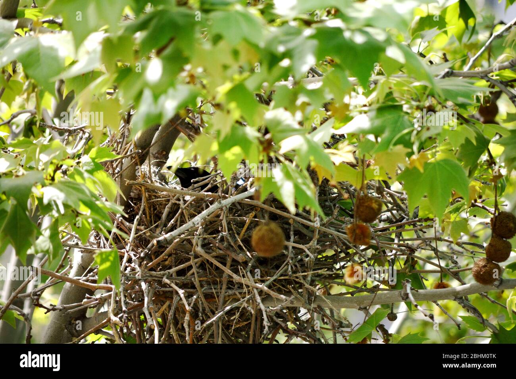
Measured side to side, is the hanging seed ball at pixel (268, 239) larger than 5 centimetres? -> no
Do you know how wide the dry stick at pixel (199, 219) is? Measure in cm. -> around 0.7 centimetres
Give the depth of the large stick nest at pixel (233, 271) relative to the camera. Measure in cm. -> around 79.3 centimetres
Would you say the dry stick at pixel (199, 219) or the black bird is farther from the camera? -> the black bird
